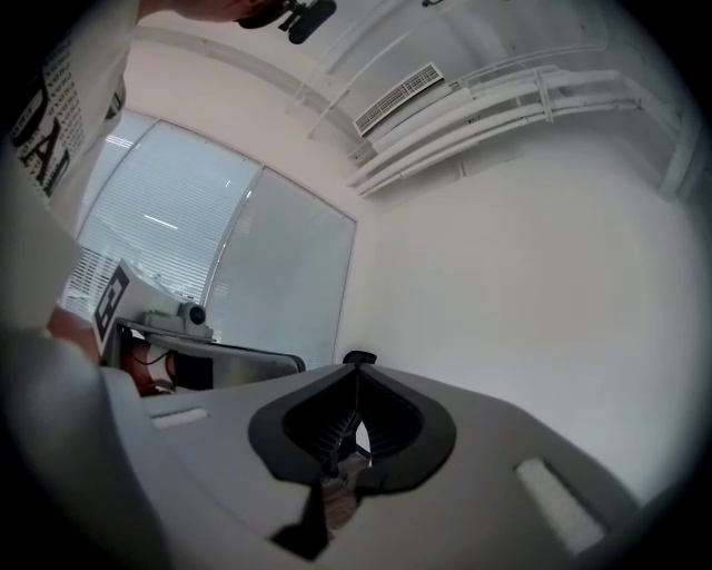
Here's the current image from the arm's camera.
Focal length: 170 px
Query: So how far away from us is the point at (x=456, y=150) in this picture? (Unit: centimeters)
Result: 111.6 centimeters
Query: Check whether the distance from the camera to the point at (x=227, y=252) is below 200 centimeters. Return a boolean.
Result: true
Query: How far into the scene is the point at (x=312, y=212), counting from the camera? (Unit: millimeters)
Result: 1504 millimeters
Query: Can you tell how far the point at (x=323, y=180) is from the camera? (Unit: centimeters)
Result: 161.8 centimeters
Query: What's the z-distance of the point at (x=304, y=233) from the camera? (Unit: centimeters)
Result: 143.9 centimeters
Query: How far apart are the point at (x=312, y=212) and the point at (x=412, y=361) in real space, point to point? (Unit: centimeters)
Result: 158.6 centimeters
